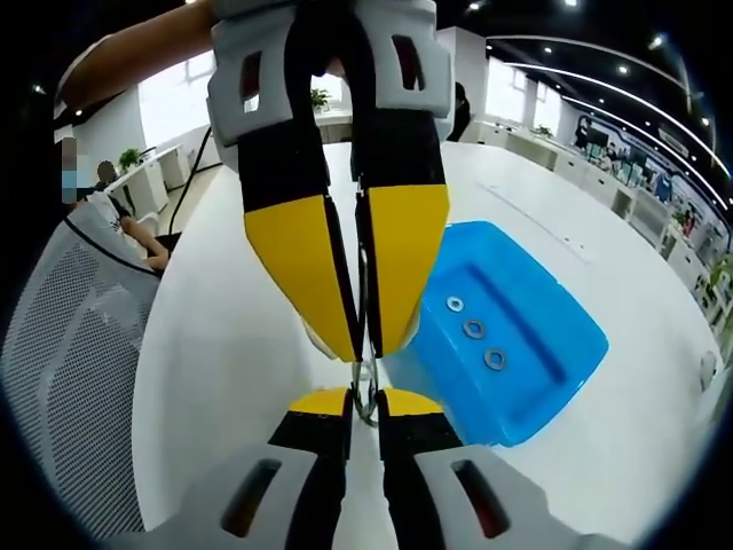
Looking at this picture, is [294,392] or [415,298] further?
[294,392]

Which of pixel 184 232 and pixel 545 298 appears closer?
pixel 545 298

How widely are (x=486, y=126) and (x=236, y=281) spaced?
3.671 meters

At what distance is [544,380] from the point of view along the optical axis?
0.142 metres

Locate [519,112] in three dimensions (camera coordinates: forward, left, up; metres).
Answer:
(3.437, -3.156, 3.523)

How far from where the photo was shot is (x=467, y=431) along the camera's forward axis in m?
0.116

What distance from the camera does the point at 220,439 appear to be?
113 mm

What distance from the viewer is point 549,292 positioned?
0.157 meters

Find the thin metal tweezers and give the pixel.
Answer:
[364,391]

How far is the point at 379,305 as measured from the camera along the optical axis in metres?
0.063

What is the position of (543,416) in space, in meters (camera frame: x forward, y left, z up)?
(0.082, -0.086, -0.067)

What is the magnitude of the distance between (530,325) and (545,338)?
19mm

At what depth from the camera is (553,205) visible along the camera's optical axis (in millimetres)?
409

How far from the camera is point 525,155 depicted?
2.235m

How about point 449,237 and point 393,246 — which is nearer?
point 393,246

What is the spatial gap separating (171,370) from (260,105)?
8.21 inches

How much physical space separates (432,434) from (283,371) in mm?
123

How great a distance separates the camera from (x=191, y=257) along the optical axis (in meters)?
0.259
